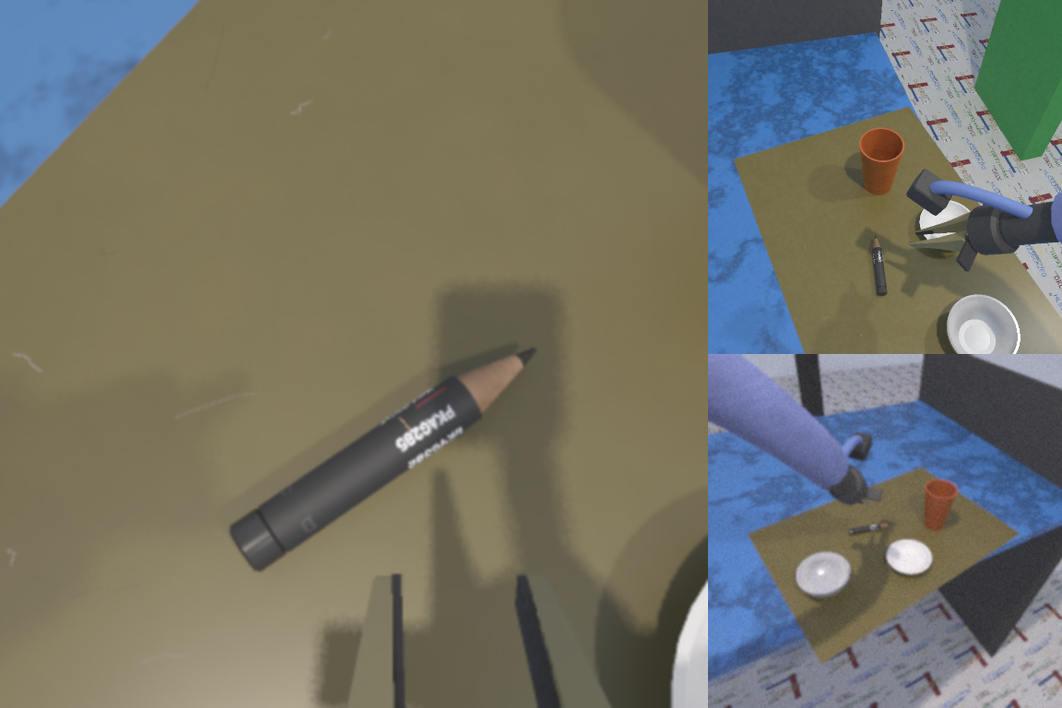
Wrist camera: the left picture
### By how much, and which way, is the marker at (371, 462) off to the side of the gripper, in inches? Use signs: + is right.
-0.5

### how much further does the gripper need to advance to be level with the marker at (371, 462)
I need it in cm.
9.7

